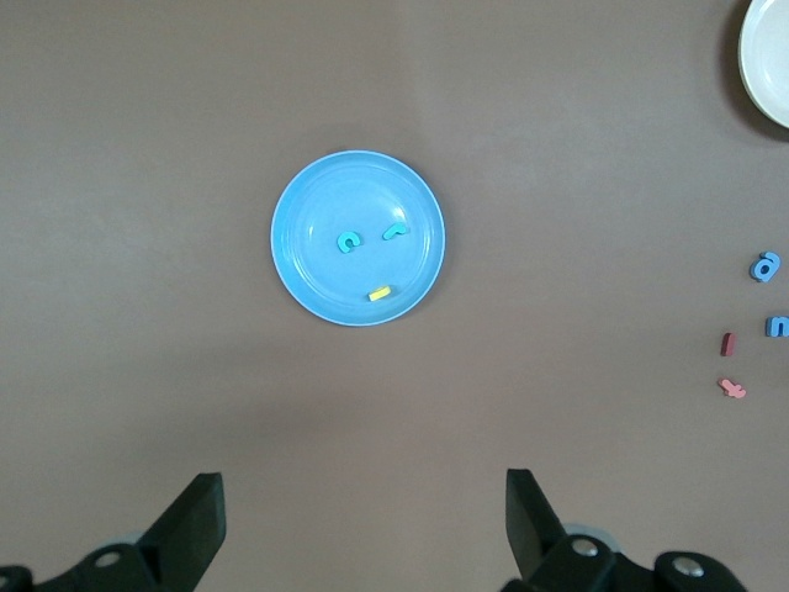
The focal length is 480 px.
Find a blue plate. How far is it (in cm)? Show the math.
Location: (308, 247)
Endpoints: (270, 238), (445, 238)
Apparent span = 445 - 270 = 175 px
Real span ~ 19.9 cm
Depth = focal length * real span / apparent span = 480 * 19.9 / 175 = 54.6 cm
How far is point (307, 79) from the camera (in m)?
0.540
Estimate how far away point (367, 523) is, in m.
0.612
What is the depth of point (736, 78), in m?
0.545
